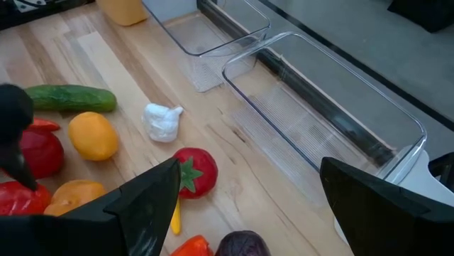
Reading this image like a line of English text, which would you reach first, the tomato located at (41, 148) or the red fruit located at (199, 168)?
the tomato

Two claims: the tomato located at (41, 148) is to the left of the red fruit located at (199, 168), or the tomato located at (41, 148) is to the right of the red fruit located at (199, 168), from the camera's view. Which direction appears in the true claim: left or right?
left

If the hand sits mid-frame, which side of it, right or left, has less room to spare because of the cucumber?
left

